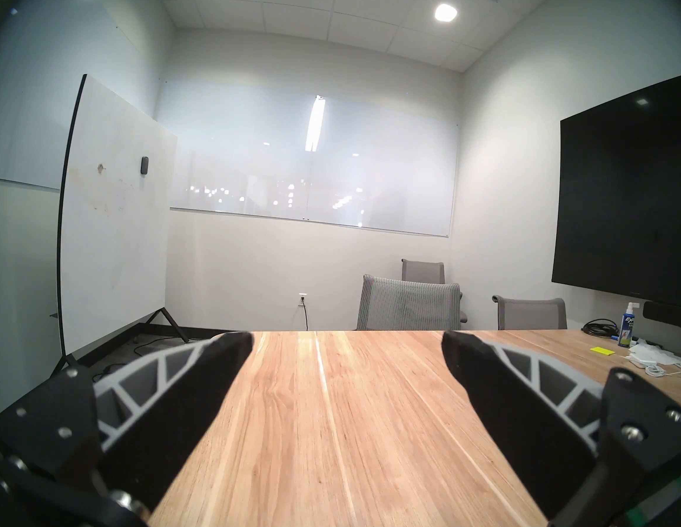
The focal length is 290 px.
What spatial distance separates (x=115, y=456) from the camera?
0.05 meters

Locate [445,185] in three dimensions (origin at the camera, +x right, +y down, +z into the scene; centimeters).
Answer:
(108.8, -81.4, 289.8)

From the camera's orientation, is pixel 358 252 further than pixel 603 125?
Yes

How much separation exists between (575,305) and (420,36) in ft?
8.55

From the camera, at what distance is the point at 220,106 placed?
100.71 inches

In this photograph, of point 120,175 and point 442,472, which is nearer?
point 442,472

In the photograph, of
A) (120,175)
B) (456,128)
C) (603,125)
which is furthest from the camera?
(456,128)

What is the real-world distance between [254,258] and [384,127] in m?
1.82

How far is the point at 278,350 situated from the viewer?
0.78 m

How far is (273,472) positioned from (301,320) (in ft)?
8.17

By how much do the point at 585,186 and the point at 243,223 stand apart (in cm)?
258.7

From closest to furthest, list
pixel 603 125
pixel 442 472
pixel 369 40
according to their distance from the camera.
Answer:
pixel 442 472, pixel 603 125, pixel 369 40

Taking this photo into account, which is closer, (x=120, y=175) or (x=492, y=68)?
(x=120, y=175)

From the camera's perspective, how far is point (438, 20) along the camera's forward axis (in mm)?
2123

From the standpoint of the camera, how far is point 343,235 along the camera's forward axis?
2.80 metres

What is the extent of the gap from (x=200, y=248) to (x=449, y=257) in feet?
8.08

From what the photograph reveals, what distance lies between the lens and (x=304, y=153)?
8.842 ft

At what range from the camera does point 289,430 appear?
44.5 cm

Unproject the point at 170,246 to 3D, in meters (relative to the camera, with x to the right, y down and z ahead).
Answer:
(-1.597, -0.163, 2.603)

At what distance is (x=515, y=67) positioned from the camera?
79.07 inches

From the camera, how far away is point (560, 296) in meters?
1.59

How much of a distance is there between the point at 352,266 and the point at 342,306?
16.05 inches

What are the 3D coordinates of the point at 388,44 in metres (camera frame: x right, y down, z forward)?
(0.461, -2.162, 2.566)
